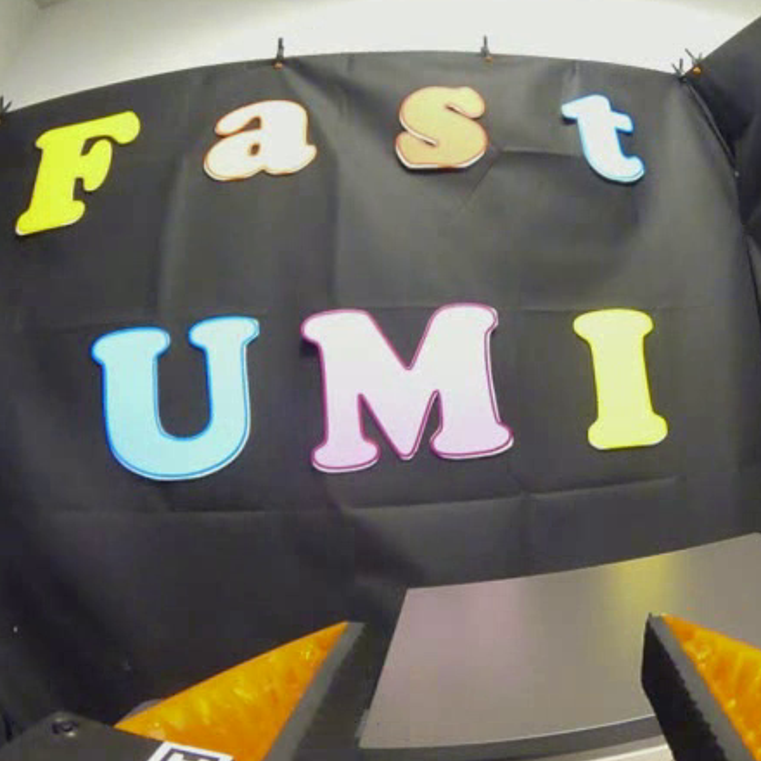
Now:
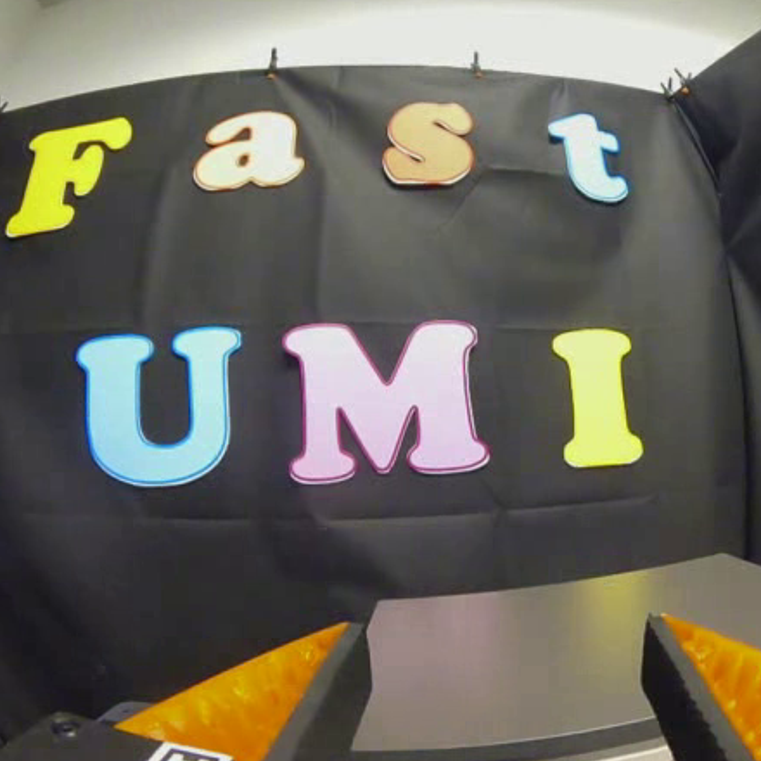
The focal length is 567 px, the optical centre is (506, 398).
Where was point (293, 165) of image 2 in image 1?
[304, 152]
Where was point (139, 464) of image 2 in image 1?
[159, 458]
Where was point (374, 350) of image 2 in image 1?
[394, 335]
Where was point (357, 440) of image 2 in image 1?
[379, 426]
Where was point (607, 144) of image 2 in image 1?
[621, 124]
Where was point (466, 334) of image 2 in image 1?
[486, 317]
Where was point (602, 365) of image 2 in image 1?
[624, 346]
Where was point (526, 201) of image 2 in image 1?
[542, 183]
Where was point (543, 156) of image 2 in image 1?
[557, 137]
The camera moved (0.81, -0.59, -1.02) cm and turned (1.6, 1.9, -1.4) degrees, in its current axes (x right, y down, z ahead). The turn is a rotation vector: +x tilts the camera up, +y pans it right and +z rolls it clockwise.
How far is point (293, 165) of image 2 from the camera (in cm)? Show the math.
In image 1: (304, 152)
Lens distortion: too large to triangulate
Depth ≈ 103.3 cm
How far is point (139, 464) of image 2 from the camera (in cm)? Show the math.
In image 1: (159, 458)
Lens distortion: too large to triangulate
Depth ≈ 85.6 cm
